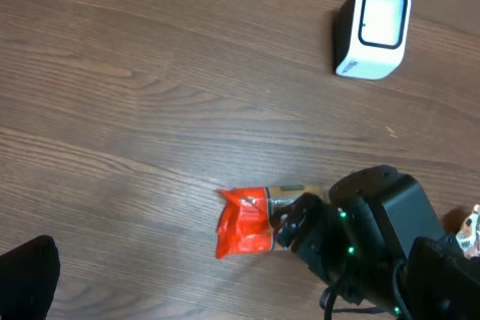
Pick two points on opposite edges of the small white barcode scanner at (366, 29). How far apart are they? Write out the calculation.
Real size ≈ 10.8 cm
Edge pixels: (334, 25), (405, 35)
Size in pixels = √((405 − 334)² + (35 − 25)²) = 72 px
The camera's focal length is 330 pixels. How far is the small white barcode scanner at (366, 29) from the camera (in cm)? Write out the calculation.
Distance = focal length × real size / size in pixels = 330 × 10.8 / 72 = 49.5 cm
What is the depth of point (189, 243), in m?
0.431
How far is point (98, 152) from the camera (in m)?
0.434
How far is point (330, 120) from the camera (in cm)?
51.1
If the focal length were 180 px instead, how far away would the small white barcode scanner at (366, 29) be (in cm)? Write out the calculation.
Distance = focal length × real size / size in pixels = 180 × 10.8 / 72 = 27.0 cm
